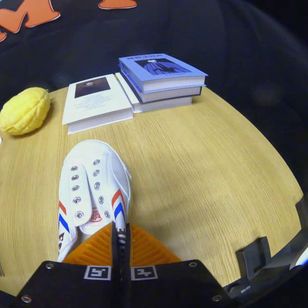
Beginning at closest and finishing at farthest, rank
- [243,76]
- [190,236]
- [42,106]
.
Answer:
[190,236], [42,106], [243,76]

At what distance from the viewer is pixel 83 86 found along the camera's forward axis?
44.0 cm

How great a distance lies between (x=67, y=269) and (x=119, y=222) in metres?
0.075

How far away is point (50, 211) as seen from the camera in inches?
8.25

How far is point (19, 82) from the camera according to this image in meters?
0.460

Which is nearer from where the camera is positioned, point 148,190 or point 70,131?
point 148,190

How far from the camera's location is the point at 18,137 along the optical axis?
337 millimetres

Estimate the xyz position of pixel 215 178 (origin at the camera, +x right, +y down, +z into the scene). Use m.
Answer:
(0.107, 0.046, 0.259)

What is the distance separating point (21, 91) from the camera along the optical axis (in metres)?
0.495

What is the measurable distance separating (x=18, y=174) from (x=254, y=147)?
1.713 feet

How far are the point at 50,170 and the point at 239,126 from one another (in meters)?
0.440

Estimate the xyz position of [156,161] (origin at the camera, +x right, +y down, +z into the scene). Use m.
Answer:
(0.006, 0.015, 0.284)

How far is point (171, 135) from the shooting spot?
1.075 feet

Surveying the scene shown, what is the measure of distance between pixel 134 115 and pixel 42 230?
0.341 metres

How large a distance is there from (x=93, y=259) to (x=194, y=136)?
30.1cm

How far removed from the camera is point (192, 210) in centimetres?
22.2

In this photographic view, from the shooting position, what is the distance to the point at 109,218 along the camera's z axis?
13.5 cm

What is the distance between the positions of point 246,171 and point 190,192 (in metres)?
0.125

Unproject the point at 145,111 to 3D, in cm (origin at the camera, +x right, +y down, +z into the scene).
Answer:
(-1.9, -12.1, 38.1)

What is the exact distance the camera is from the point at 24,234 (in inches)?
6.80

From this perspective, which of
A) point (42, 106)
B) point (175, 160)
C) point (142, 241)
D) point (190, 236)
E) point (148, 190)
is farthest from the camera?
point (42, 106)

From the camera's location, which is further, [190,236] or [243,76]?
[243,76]

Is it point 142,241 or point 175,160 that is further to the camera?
point 175,160
